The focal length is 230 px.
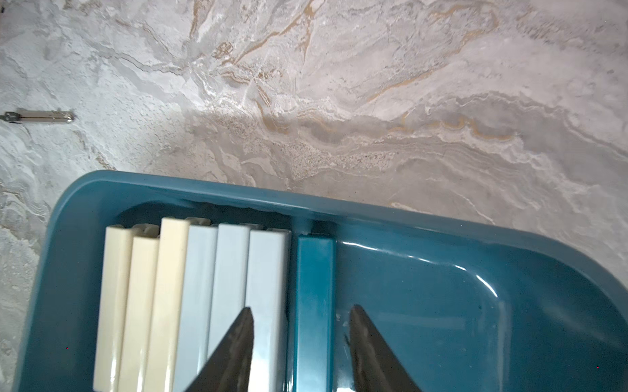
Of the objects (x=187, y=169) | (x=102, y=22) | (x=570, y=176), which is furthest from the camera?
(x=102, y=22)

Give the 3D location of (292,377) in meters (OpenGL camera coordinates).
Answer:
(-0.017, -0.126, -0.171)

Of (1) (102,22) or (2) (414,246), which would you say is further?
(1) (102,22)

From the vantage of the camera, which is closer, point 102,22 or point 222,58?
point 222,58

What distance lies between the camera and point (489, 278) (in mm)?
159

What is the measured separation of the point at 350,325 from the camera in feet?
0.314

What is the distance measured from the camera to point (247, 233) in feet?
0.545

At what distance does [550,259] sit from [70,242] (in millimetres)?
289

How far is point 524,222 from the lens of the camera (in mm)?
163

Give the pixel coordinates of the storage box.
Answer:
(201, 189)

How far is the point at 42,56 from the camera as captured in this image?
0.278m

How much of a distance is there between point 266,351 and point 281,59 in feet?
0.745

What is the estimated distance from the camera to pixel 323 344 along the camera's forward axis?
0.499ft

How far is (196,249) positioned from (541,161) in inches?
10.04

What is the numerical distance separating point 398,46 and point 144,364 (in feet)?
1.048

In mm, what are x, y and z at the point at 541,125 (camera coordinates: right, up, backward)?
(156, 46, -164)

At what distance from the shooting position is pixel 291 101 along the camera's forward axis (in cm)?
20.6

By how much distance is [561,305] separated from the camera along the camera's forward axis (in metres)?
0.129

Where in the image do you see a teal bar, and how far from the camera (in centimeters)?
(314, 289), 15.6 centimeters
